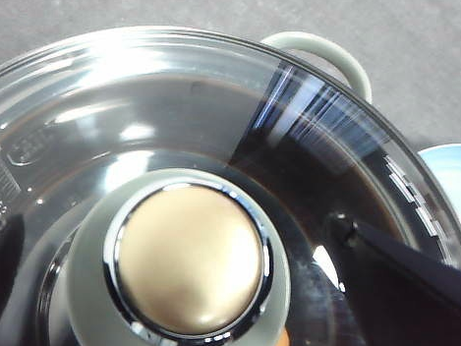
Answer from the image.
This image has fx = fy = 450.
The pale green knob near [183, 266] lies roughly 0.6 in from the fingertips.
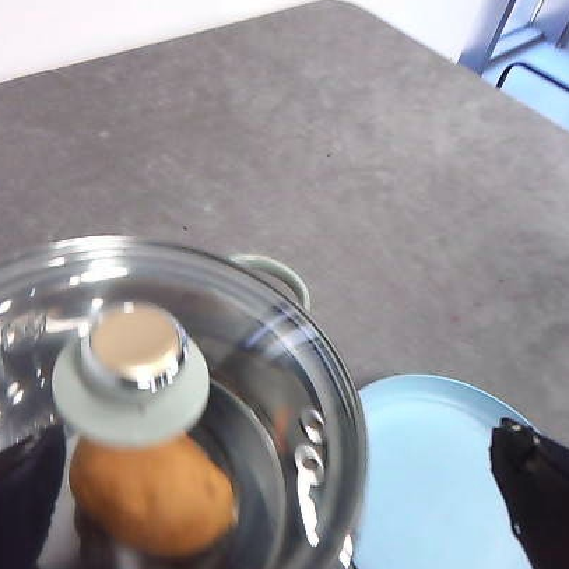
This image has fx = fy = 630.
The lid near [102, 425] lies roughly 6.7 in from the fingertips.
